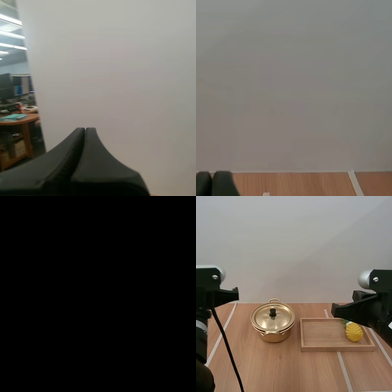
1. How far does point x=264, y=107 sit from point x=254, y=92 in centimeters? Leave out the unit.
3.4
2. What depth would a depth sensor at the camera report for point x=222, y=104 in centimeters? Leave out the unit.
50.2
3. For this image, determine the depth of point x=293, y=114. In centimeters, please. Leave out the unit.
52.3
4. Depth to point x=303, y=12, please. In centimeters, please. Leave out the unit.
45.3
